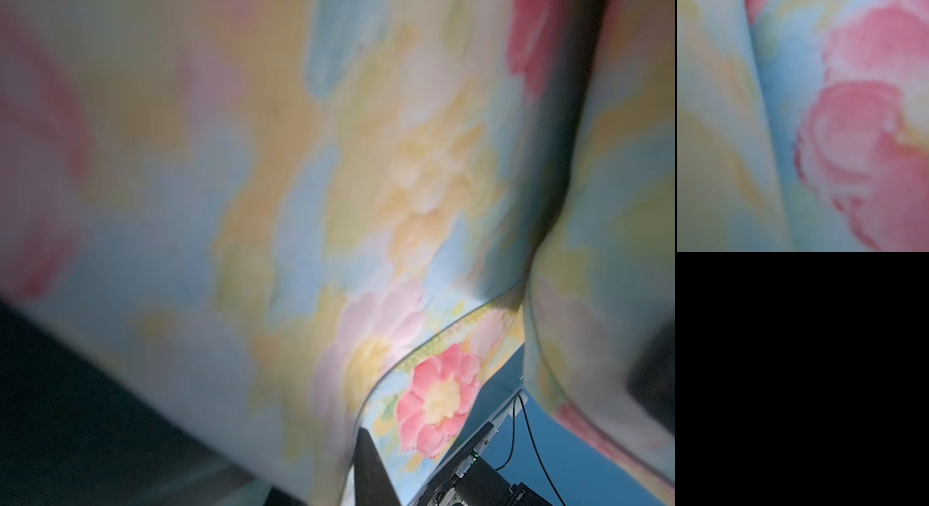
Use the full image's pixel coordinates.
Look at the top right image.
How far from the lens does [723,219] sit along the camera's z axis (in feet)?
0.202

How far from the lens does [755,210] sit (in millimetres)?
68

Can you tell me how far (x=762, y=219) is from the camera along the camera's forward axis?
0.070 meters

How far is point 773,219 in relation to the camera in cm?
7.3
